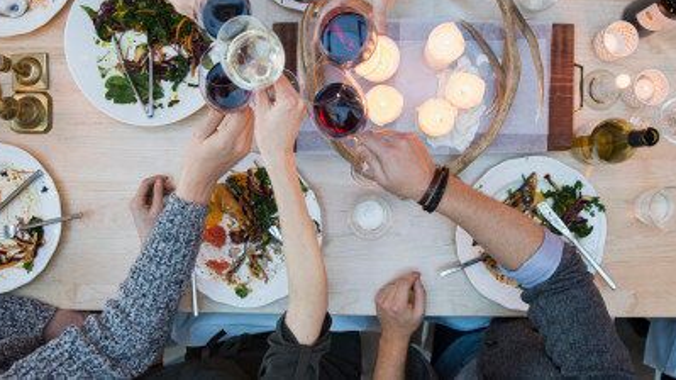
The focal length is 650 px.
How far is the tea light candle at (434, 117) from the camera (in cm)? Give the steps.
Endpoints: (416, 116), (457, 116)
Actual size ~ 9.7 cm
Size in the image = 457 - 416 = 41 px
Distance from the camera = focal length * actual size / size in the image = 650 * 9.7 / 41 = 153.8 cm
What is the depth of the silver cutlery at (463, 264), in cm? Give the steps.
Endpoints: (438, 274), (487, 257)
Actual size ~ 13.0 cm
Size in the image = sqrt((487 - 438)**2 + (274 - 257)**2) = 52 px
Distance from the camera = focal length * actual size / size in the image = 650 * 13.0 / 52 = 162.5 cm
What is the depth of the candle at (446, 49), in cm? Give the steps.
Endpoints: (444, 22), (444, 69)
Actual size ~ 10.7 cm
Size in the image = 69 - 22 = 47 px
Distance from the camera = focal length * actual size / size in the image = 650 * 10.7 / 47 = 148.0 cm
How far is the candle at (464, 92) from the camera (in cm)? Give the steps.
Endpoints: (442, 90), (485, 90)
Actual size ~ 9.9 cm
Size in the image = 485 - 442 = 43 px
Distance from the camera = focal length * actual size / size in the image = 650 * 9.9 / 43 = 149.7 cm
